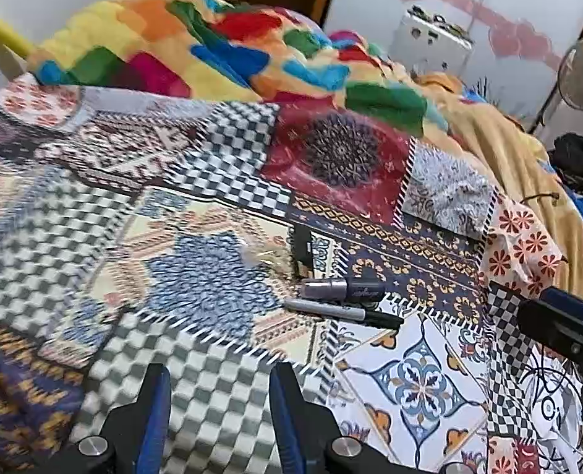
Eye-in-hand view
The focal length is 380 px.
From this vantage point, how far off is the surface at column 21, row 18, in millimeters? 981mm
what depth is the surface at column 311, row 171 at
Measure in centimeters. 55.5cm
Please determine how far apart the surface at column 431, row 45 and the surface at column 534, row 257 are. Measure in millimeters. 1459mm
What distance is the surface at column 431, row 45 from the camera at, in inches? 61.8in
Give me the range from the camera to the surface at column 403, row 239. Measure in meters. 0.499m
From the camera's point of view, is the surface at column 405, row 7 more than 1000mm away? yes
